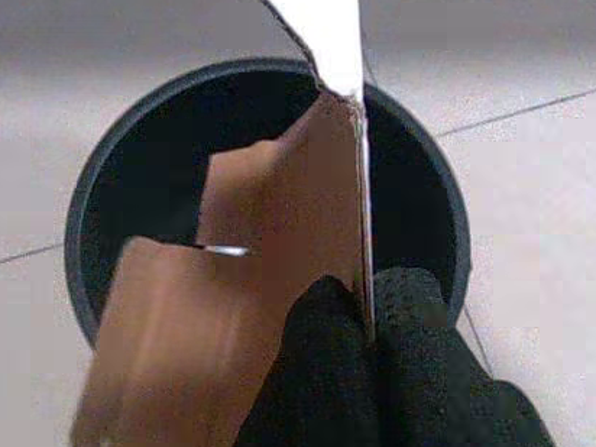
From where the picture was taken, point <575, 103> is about 68.2 cm away.
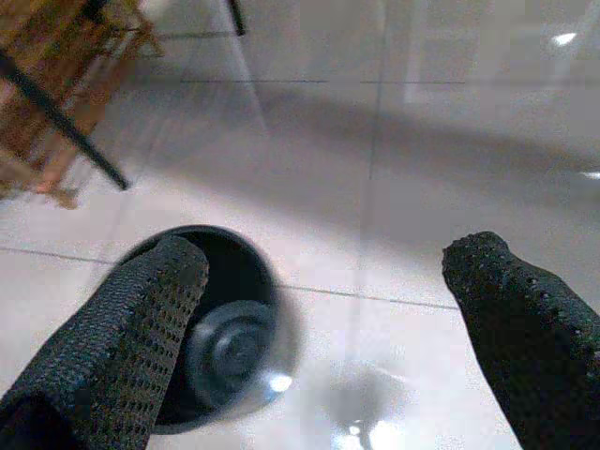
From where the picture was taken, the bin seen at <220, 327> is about 67.9 cm away.
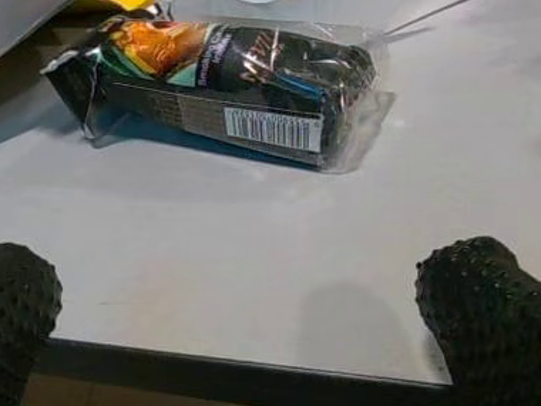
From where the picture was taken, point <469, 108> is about 20.7 cm away.
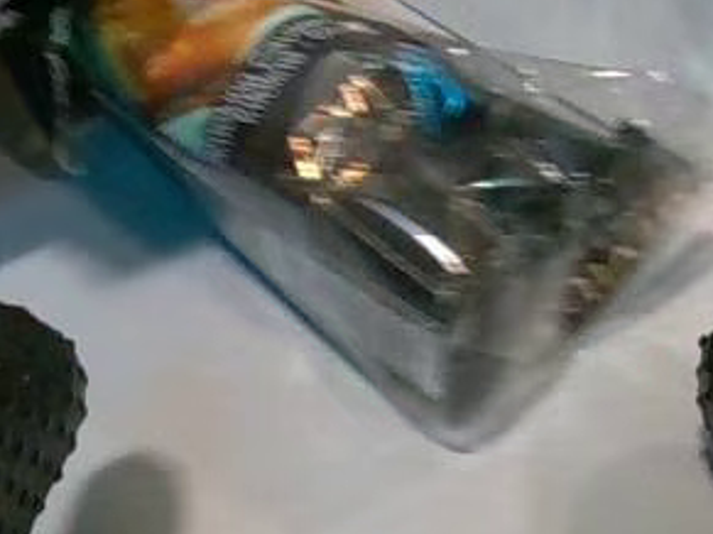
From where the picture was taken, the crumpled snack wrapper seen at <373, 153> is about 11.8 cm away.
